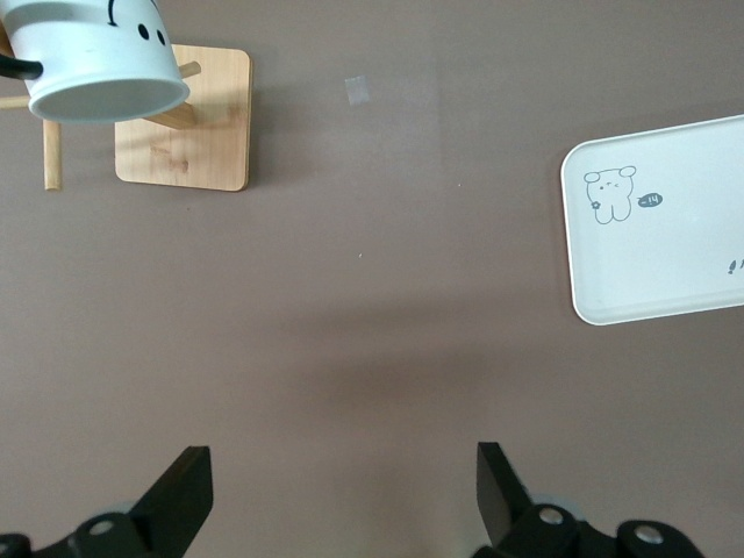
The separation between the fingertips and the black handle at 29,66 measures 0.274 m.
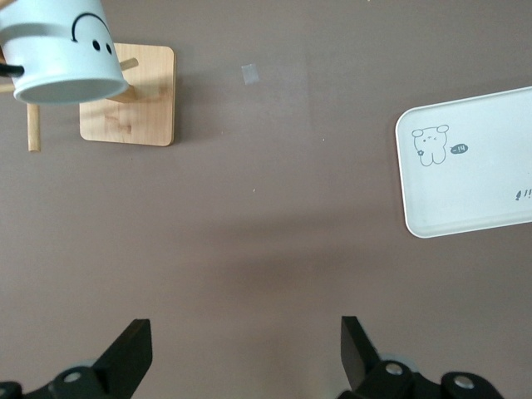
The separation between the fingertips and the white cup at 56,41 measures 0.271 m.
